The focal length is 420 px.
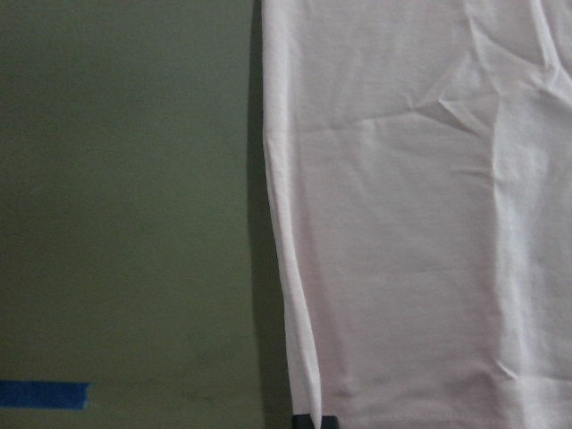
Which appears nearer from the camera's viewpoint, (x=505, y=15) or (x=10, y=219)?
(x=10, y=219)

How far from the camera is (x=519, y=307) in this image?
0.19 metres

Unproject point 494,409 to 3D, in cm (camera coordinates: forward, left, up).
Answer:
(18.6, -9.3, -8.7)

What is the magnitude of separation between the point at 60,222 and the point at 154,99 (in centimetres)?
6.3

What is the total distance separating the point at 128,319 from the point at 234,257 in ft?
0.16

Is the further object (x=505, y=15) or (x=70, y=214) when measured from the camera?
(x=505, y=15)

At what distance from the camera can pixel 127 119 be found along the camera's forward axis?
173 mm

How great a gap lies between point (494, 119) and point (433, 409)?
0.13 metres

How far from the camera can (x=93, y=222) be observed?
17.0 centimetres

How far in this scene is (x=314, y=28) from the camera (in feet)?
0.60

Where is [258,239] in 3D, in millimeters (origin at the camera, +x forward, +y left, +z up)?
(176, 12, -9)

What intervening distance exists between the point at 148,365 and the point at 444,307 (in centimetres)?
12.9

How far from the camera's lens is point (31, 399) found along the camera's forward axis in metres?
0.16

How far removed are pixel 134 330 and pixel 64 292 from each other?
3.2 cm

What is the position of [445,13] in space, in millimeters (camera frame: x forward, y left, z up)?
(189, -73, 93)

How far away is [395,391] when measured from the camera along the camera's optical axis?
7.12 inches

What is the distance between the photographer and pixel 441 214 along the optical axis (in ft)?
0.61

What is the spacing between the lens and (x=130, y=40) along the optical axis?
0.17 metres

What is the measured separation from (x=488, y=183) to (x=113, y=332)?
0.17 meters

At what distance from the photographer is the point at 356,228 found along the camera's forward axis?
181 mm

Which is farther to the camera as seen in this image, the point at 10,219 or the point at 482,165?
the point at 482,165
